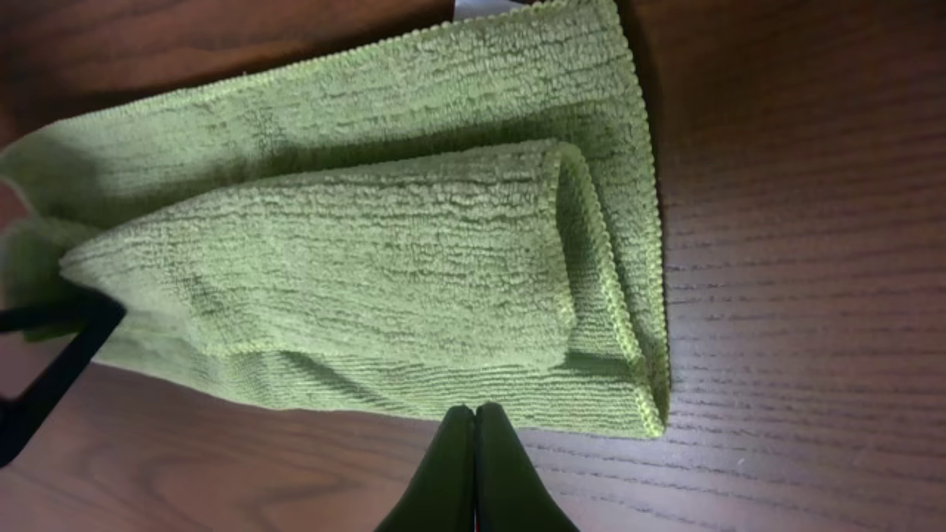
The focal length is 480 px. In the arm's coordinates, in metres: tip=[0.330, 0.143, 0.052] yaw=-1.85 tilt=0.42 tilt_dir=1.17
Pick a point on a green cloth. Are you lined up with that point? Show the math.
Green cloth: pixel (359, 219)
Going straight down, the gripper lands at: (529, 343)
Error right in the picture ≈ -0.048 m
Error up in the picture ≈ 0.030 m
Picture right, in the arm's axes = (cos(yaw), sin(yaw)) = (cos(-1.85), sin(-1.85)) = (-0.276, -0.961)
Picture up, in the arm's axes = (-sin(yaw), cos(yaw)) = (0.961, -0.276)
Move = error right · picture right + error up · picture up = -0.048 · (-0.276, -0.961) + 0.030 · (0.961, -0.276) = (0.042, 0.038) m
Target = tip + move = (0.330, 0.143) + (0.042, 0.038) = (0.372, 0.181) m
Length of the move = √(0.042² + 0.038²) = 0.057 m
Lined up (within 0.02 m)? 0.057 ≥ 0.02, so no
